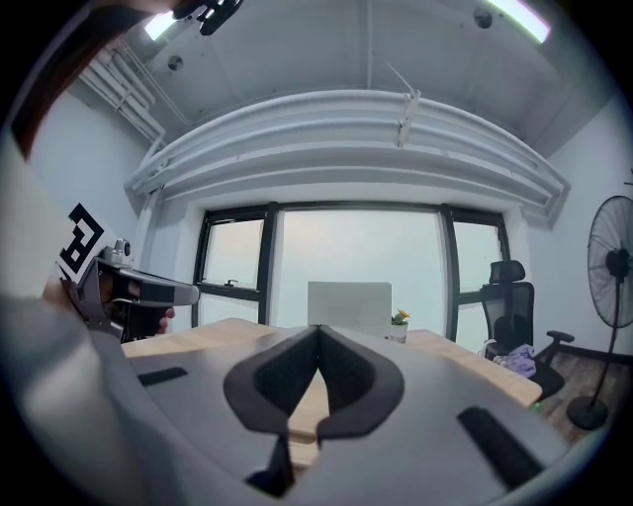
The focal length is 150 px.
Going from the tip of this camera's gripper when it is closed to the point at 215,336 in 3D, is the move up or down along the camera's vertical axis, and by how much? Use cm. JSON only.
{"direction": "down", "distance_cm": 38.8}

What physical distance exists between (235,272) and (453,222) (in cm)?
226.6

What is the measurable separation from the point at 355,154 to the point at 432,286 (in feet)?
4.38

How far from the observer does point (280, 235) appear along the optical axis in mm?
1437

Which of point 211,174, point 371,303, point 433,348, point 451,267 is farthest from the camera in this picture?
point 211,174

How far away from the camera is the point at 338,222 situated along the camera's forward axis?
1392mm

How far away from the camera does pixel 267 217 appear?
55.21 inches

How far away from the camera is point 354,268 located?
50.94 inches

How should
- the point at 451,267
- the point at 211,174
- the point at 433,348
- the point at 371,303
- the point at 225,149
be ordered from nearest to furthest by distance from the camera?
the point at 371,303, the point at 433,348, the point at 225,149, the point at 451,267, the point at 211,174

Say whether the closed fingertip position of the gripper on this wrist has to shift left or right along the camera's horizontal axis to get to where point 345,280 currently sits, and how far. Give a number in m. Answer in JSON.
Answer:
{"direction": "right", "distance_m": 0.242}

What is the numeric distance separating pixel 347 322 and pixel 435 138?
128.4 cm

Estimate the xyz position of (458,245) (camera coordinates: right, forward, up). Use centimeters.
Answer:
(136.2, 114.4, 6.4)

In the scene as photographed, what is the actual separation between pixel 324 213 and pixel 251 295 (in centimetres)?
105.0

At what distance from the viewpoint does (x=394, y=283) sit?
122.0 cm

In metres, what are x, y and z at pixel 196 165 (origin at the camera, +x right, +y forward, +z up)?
(-1.138, 1.041, 0.807)

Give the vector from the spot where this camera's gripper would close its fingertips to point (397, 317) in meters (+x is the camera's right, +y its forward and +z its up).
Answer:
(0.436, 0.621, -0.307)

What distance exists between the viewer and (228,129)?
0.77 m

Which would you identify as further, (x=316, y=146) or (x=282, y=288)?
(x=282, y=288)

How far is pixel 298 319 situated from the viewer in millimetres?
1278

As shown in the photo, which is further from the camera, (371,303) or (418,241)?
(418,241)

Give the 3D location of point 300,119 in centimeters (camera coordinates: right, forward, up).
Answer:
(-12.1, 77.5, 86.4)

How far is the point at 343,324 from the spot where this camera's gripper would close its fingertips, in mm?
326

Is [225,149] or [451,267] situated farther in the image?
[451,267]

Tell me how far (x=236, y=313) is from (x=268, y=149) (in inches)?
59.91

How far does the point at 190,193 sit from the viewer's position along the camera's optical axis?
1362 mm

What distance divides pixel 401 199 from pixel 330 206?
2.170ft

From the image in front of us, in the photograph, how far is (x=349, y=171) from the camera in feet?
3.60
